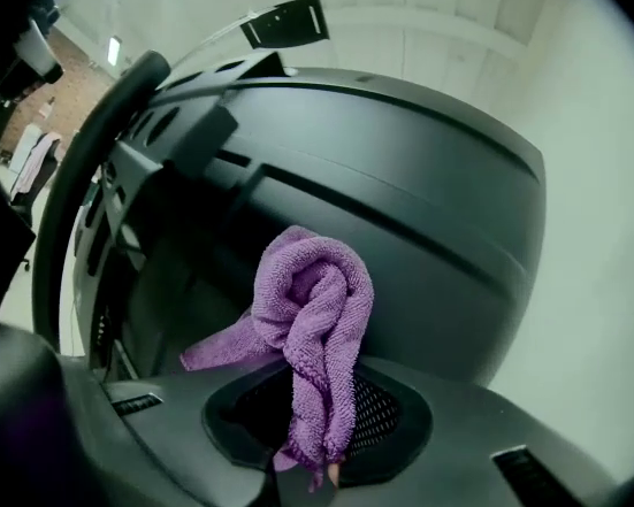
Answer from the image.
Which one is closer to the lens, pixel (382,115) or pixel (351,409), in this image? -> pixel (351,409)
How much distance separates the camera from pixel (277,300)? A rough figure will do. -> approximately 91 mm
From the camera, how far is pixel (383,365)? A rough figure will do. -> approximately 78 mm
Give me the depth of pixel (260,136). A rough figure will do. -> approximately 173 mm
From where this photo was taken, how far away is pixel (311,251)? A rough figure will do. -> approximately 97 mm
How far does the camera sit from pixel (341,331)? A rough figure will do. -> approximately 90 mm
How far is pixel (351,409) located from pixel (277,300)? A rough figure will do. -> approximately 73 mm
